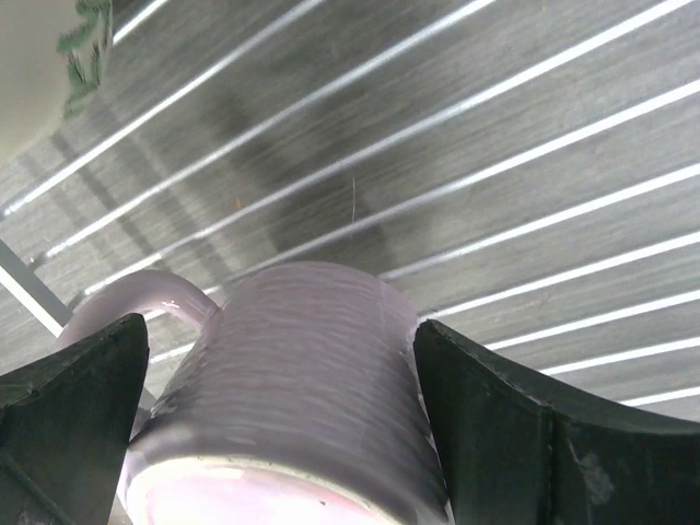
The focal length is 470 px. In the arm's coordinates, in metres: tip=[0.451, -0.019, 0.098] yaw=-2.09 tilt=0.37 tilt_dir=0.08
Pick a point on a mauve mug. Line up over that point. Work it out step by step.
Mauve mug: at (283, 436)
Where the gripper would land: (280, 325)
Offset right in the picture ≈ 0.010 m
Offset up in the picture ≈ -0.003 m
Picture right, in the arm's axes = (cos(yaw), sin(yaw)) = (cos(-2.09), sin(-2.09)) = (-0.496, -0.868)
Picture up, in the arm's axes = (-sin(yaw), cos(yaw)) = (0.868, -0.496)
Move = offset right × picture right + offset up × picture up = 0.010 × (-0.496, -0.868) + (-0.003) × (0.868, -0.496) = (-0.008, -0.007) m
Goal = tip + move = (0.451, -0.019) + (-0.008, -0.007) = (0.443, -0.026) m
Length of the move = √((-0.008)² + (-0.007)²) = 0.011 m
Lined up before the move (within 0.02 m)? 0.011 < 0.02, so yes
